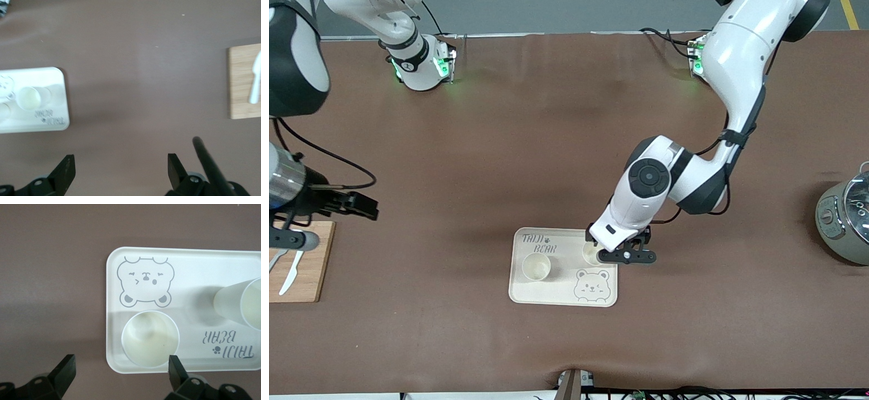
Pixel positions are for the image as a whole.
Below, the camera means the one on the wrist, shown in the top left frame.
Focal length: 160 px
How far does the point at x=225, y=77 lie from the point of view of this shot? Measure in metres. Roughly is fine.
0.52

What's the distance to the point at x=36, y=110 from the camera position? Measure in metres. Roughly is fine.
0.56

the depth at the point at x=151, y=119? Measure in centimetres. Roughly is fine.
55

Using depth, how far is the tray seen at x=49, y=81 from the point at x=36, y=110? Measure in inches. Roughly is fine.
5

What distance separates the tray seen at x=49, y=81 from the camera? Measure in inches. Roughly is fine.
21

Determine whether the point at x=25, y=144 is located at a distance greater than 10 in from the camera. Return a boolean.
true

